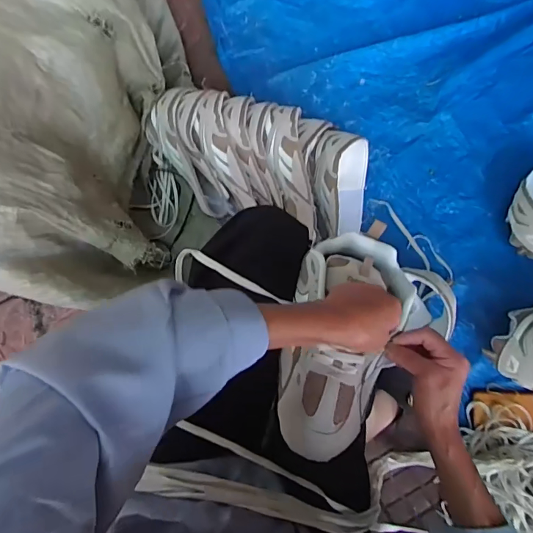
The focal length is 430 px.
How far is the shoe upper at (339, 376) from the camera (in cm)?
46.9
